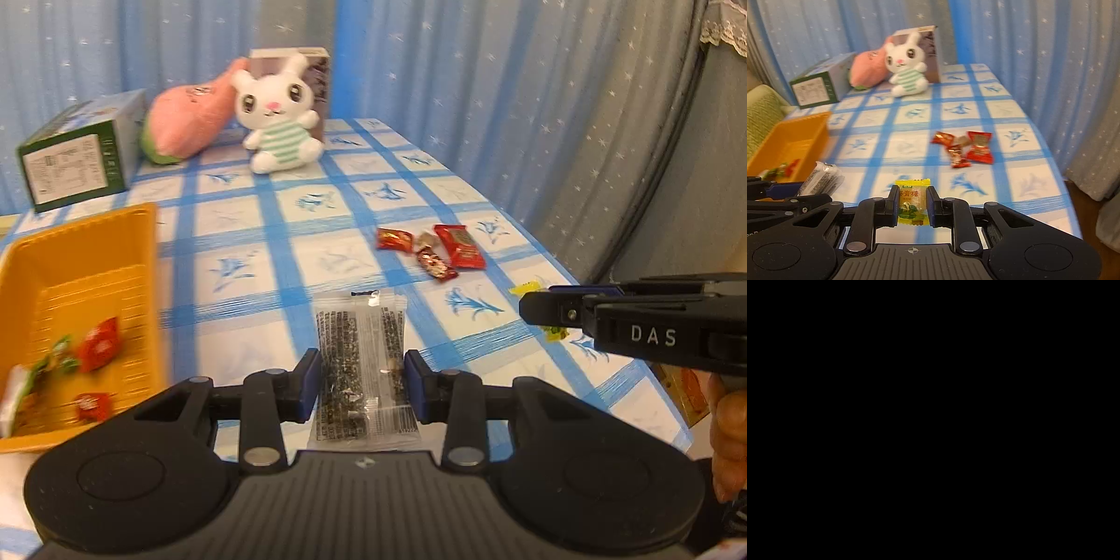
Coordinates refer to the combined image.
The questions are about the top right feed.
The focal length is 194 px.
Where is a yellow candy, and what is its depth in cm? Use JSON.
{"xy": [913, 204], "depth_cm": 13.0}
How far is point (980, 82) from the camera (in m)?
0.583
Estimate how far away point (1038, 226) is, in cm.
6.1
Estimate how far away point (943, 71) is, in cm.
70.9
